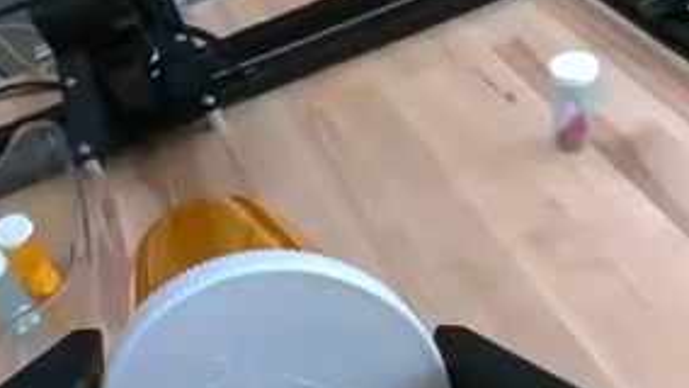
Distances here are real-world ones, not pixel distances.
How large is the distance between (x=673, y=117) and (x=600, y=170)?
66 millimetres

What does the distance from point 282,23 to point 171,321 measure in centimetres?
62.3

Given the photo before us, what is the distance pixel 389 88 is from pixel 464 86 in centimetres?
5.6

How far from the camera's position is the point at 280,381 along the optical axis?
0.294 ft

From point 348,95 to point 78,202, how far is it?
227 millimetres

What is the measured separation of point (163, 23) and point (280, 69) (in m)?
0.103

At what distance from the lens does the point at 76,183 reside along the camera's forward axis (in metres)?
0.606

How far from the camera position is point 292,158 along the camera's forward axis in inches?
23.23

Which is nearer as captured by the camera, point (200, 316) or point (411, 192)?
point (200, 316)

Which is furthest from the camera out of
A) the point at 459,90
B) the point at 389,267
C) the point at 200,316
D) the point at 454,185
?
the point at 459,90

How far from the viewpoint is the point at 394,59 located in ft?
2.149

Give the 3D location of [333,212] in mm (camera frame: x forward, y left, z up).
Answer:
(542, 9, -13)

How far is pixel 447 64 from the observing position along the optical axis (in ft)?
2.098

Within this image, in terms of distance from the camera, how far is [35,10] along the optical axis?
1.757 ft

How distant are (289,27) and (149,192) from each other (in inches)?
7.85

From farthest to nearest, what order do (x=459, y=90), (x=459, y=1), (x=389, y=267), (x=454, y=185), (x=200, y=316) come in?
(x=459, y=1)
(x=459, y=90)
(x=454, y=185)
(x=389, y=267)
(x=200, y=316)

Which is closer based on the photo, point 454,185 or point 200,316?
point 200,316

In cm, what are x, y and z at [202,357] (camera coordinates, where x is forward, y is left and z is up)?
(8.7, 1.6, -1.9)

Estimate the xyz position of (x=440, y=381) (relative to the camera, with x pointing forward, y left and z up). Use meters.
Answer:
(0.095, -0.011, -0.022)

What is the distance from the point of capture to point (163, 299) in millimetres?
90

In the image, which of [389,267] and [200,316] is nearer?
[200,316]

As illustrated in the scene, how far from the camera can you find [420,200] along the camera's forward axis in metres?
0.537

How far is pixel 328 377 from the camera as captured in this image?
0.298ft
